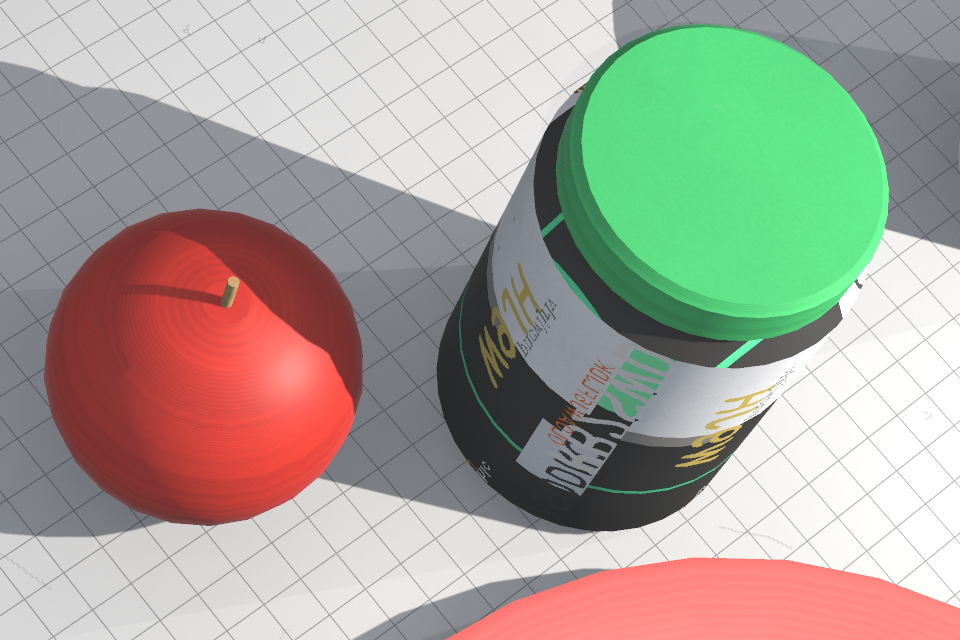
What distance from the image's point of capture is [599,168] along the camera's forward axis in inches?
21.25

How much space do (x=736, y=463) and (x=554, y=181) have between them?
0.128 metres

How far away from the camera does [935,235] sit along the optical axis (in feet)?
2.291

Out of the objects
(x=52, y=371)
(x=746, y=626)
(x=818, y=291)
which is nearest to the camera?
(x=818, y=291)

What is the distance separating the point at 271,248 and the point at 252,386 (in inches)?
1.34

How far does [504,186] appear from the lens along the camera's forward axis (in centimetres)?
67.4

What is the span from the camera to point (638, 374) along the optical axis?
55.7 cm

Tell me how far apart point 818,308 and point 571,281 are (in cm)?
5.1

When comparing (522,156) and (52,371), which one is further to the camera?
(522,156)

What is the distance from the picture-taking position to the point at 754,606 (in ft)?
2.030

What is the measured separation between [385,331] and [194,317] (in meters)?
0.092

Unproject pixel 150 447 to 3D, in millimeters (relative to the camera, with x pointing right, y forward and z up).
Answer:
(-71, 566, -27)

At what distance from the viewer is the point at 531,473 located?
2.010 feet

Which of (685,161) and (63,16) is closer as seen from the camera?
(685,161)

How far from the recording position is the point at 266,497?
58.0 centimetres

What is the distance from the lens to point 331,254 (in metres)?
0.653

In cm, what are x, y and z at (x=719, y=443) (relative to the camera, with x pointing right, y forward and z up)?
(5.4, 59.4, -2.8)
